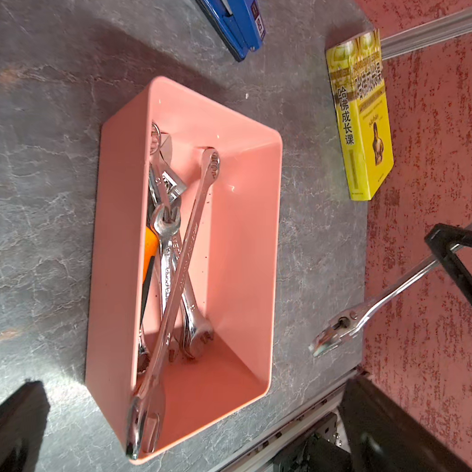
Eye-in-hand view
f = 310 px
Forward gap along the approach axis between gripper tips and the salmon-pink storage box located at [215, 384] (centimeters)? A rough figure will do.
13 centimetres.

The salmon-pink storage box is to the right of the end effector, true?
Yes.

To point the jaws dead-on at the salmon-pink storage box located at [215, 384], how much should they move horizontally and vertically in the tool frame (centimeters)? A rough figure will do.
Right 2 centimetres; down 17 centimetres.

